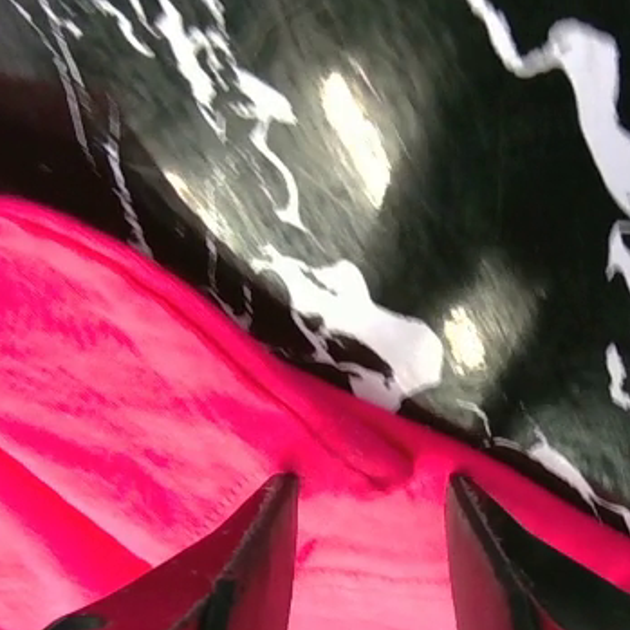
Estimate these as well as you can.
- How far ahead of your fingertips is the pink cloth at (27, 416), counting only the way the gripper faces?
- 0.5in
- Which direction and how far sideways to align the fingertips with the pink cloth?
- left 2.9in
